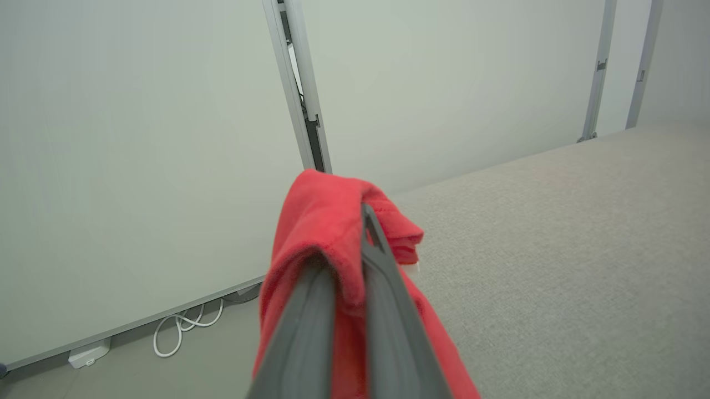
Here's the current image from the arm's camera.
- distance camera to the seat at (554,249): 315 mm
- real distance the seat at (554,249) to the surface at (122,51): 797 mm
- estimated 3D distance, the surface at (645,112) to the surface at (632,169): 767 mm
